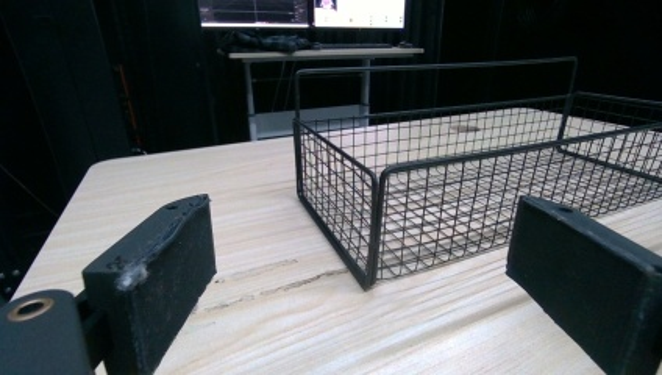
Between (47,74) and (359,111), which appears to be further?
(359,111)

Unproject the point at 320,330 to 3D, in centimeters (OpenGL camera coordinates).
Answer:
(-0.5, -7.8, -18.3)

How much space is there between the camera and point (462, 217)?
0.957 feet

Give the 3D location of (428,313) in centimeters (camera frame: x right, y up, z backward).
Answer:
(5.7, -7.2, -19.3)

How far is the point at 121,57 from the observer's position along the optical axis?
164.7 cm

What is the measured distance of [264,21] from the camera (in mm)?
1812

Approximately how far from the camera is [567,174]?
377mm

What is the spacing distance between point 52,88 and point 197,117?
50.5 centimetres

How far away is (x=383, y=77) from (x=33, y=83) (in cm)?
198.7

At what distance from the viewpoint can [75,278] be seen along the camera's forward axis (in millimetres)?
228

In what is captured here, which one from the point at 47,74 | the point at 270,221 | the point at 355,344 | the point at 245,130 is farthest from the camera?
the point at 245,130

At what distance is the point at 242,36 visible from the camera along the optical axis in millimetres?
1413

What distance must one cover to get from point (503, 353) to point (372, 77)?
8.056 feet

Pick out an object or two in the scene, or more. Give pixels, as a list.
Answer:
- basket (469, 188)

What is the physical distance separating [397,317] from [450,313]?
3.1 centimetres

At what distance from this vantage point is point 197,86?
1449mm

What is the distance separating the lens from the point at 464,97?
5.409 ft

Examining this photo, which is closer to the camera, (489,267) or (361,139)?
(489,267)
